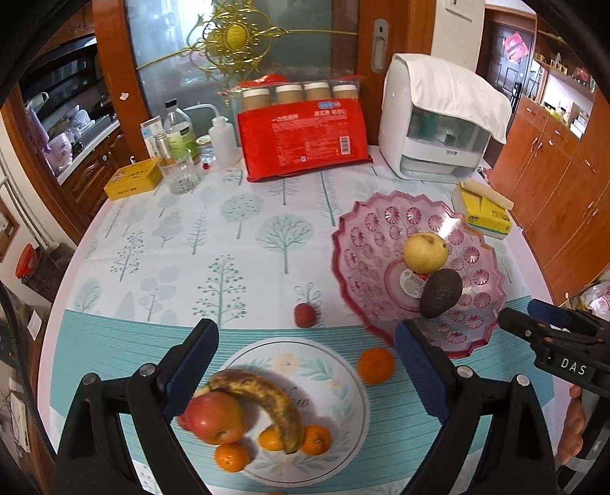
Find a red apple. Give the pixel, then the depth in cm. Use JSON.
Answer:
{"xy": [215, 419], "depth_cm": 18.8}

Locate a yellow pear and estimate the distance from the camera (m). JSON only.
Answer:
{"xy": [425, 252], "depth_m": 0.307}

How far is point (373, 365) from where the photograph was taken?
24.4cm

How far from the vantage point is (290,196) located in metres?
0.462

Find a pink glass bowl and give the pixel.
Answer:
(351, 236)

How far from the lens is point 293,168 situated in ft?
1.549

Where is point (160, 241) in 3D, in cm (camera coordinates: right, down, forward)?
(-28.1, -3.2, 40.0)

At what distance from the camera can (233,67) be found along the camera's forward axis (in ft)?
1.416

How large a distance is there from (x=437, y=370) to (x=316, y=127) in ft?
1.576

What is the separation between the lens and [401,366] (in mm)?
270

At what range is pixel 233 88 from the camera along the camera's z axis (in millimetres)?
376

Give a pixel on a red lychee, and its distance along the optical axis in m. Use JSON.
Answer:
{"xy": [305, 315], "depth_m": 0.289}

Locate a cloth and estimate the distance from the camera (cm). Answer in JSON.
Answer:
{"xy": [448, 89], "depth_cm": 29.5}

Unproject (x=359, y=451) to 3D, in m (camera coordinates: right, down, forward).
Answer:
(0.068, 0.234, 0.207)

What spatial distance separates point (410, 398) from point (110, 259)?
0.597 meters

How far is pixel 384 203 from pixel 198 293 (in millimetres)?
331

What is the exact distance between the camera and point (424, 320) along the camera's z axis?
0.962 ft

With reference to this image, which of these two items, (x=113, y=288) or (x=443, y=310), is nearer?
(x=443, y=310)

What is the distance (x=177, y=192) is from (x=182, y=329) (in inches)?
13.22

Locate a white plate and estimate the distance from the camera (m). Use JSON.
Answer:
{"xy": [336, 388], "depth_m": 0.258}

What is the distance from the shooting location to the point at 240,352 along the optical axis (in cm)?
28.7

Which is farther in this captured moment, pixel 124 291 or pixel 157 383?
pixel 124 291

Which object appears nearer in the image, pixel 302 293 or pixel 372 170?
pixel 302 293
